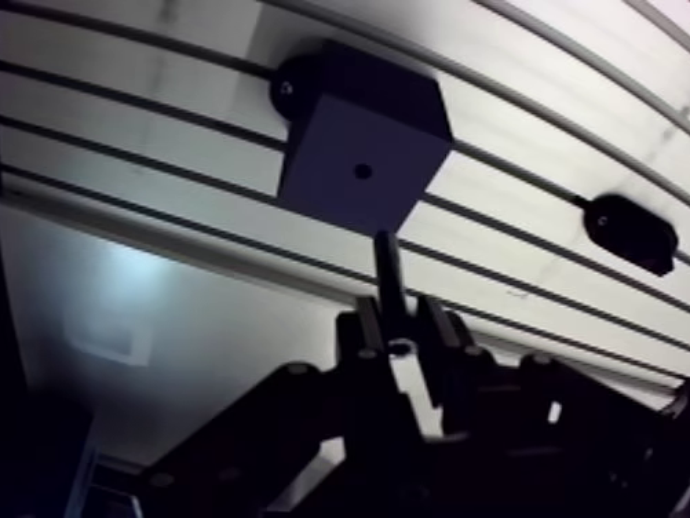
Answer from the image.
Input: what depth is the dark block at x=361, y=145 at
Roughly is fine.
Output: ~0.27 m
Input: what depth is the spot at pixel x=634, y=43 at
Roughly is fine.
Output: ~0.28 m
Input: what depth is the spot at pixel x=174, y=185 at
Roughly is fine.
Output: ~0.38 m
